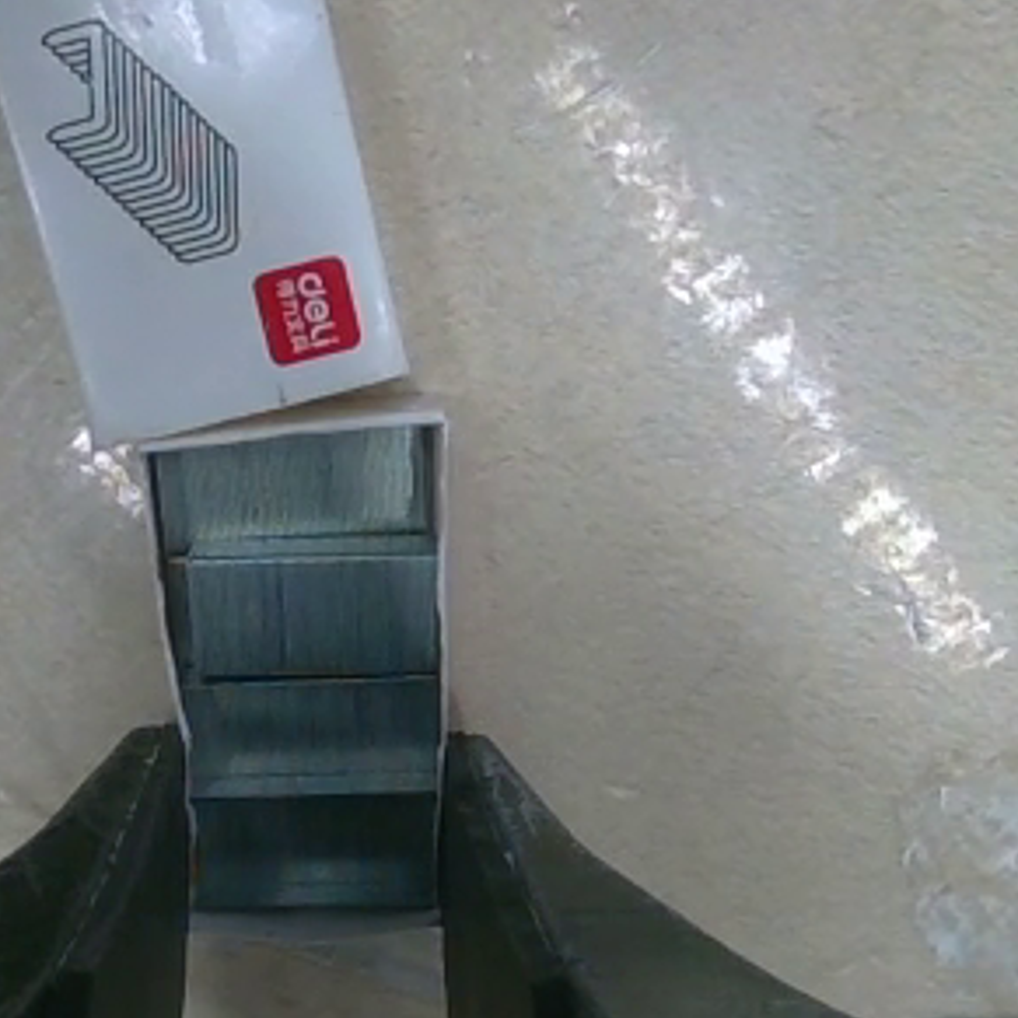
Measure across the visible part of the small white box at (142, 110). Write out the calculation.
True size ≈ 2.8 cm
Opposite edges: (17, 142), (333, 63)
Apparent size = √((333 − 17)² + (142 − 63)²) = 326 px
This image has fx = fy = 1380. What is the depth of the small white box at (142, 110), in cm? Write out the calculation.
Distance = focal length × true size / apparent size = 1380 × 2.8 / 326 = 11.9 cm
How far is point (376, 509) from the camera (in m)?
0.132
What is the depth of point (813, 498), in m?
0.144
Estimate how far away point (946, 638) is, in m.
0.148
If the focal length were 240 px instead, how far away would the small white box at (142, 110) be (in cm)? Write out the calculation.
Distance = focal length × true size / apparent size = 240 × 2.8 / 326 = 2.1 cm
